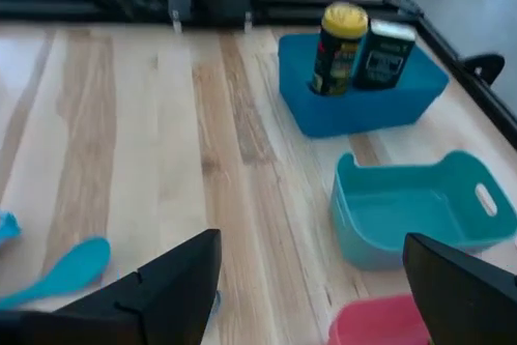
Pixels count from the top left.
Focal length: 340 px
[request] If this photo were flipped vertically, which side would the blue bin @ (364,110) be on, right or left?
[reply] right
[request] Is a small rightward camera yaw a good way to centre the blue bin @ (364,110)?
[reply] yes
